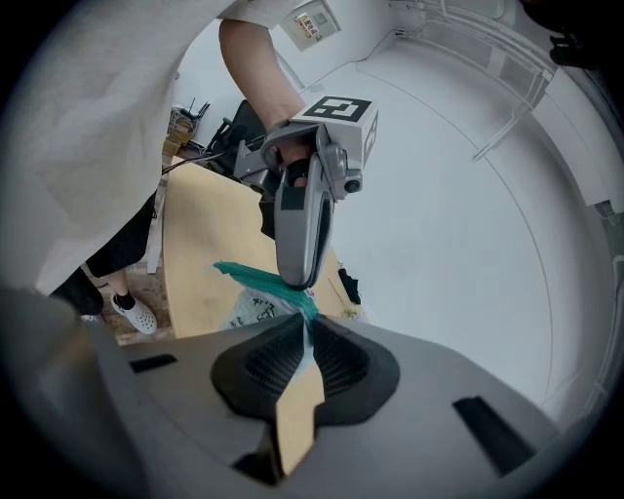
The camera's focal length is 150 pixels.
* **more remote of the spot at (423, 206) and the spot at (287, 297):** spot at (423, 206)
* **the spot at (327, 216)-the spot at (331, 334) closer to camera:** spot at (331, 334)
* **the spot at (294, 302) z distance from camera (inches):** 5
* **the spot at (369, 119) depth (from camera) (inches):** 4
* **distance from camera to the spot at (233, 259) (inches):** 14
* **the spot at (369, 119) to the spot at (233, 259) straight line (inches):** 16
